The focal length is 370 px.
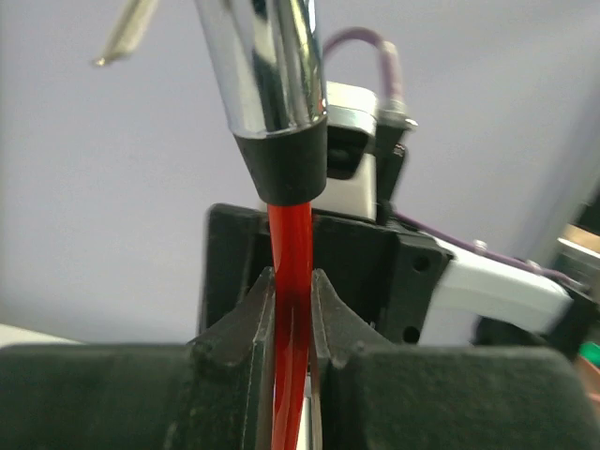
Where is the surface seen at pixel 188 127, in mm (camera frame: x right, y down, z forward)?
(-193, -173, 617)

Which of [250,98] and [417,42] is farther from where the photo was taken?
[417,42]

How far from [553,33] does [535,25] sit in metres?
0.031

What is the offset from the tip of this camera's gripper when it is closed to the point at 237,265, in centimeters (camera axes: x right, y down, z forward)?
(-2.4, -0.3, 0.8)

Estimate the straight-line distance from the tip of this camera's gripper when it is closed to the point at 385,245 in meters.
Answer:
0.049

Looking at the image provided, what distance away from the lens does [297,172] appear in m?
0.089

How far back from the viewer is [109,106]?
1.989ft

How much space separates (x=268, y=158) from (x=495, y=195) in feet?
2.145

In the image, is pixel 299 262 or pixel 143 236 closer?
pixel 299 262

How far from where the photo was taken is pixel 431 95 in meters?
0.576

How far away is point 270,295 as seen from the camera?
11.0cm

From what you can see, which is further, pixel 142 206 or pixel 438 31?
pixel 142 206

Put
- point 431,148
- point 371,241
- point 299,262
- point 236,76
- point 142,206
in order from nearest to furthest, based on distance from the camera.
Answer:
point 236,76 < point 299,262 < point 371,241 < point 431,148 < point 142,206

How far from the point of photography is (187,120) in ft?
2.009

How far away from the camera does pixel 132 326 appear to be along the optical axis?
0.758 m

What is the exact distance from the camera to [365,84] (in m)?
0.569

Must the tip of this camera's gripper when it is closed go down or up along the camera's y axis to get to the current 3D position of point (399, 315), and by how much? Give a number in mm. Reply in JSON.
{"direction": "down", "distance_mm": 19}

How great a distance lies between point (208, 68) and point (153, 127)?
0.138m

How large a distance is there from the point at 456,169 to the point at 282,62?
2.008ft

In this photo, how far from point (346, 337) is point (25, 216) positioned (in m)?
0.795

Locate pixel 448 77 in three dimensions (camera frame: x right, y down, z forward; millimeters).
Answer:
(229, -240, 567)

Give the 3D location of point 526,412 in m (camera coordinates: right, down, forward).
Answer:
(0.019, 0.015, 0.030)

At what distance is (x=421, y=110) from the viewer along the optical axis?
1.917 feet

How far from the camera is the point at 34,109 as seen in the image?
606 millimetres

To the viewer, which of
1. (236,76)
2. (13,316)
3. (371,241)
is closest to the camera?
(236,76)

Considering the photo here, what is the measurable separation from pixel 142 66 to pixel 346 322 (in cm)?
63.0

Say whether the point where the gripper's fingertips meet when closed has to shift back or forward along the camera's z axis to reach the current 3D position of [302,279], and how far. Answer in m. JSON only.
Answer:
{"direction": "back", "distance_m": 0.039}
